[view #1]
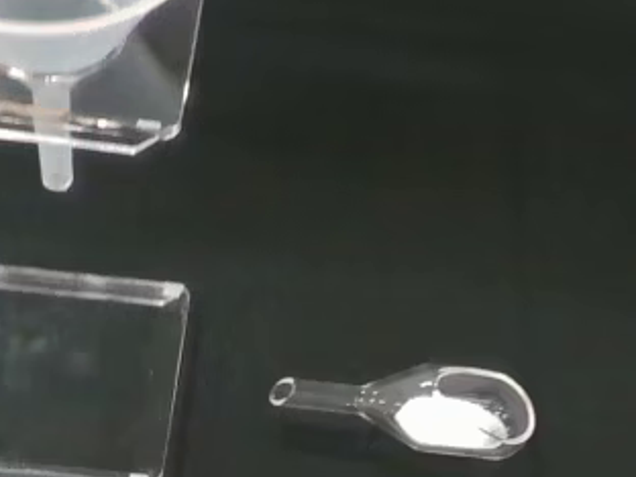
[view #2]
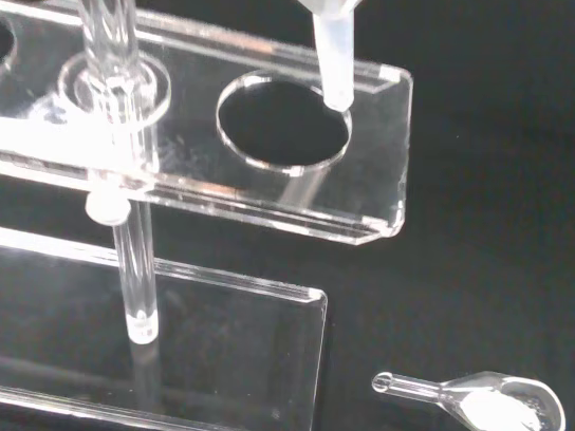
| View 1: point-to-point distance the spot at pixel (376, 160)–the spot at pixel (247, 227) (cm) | 7.8 |
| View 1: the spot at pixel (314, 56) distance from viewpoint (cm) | 64.6 |
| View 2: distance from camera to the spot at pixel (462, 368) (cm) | 38.1 |
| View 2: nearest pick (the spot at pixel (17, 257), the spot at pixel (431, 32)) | spot at pixel (17, 257) |
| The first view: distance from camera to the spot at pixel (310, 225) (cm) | 57.2 |
